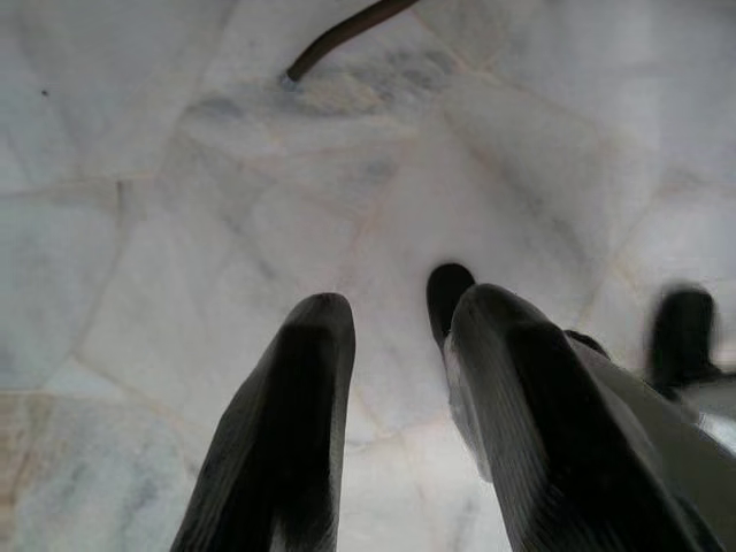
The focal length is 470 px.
### Am I right that the point at <621, 239> is closer to the camera than the point at <480, 289>, or not? (yes/no)
no

### hey which is further back, the point at <653, 162> or the point at <202, 478>
the point at <653, 162>

### Give me the depth of the point at <120, 275>.
~28.0 inches

### If you stretched a string from the point at <202, 478> straight to the point at <485, 147>, how long would it be?
~25.0 inches

### Estimate how far the point at <435, 275> lies from the point at <480, 289> in the physical scene.
~21.2 inches

